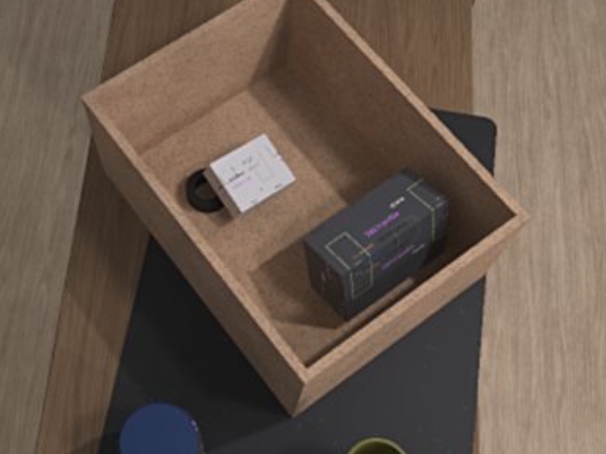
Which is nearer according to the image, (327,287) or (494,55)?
(327,287)

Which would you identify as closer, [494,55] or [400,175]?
[400,175]

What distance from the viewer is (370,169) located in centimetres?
106.5

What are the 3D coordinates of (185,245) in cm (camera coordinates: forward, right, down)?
(87.0, -12.8, 2.0)

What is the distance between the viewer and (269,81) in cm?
111.0

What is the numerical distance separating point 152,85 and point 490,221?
0.415 m

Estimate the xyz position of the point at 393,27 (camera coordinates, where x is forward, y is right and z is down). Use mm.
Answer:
(1167, 126, -280)

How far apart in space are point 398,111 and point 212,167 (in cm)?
23.0

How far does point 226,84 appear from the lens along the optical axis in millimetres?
1055

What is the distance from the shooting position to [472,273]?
3.050 feet

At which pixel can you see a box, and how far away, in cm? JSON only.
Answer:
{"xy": [248, 175], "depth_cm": 99.5}

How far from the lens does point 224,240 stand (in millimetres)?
1007

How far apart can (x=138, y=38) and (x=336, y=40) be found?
12.37 inches

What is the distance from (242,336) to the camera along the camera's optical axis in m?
0.898

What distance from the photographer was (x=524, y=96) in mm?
2100

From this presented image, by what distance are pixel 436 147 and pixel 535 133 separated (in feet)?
4.008

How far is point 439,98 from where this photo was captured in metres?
1.124
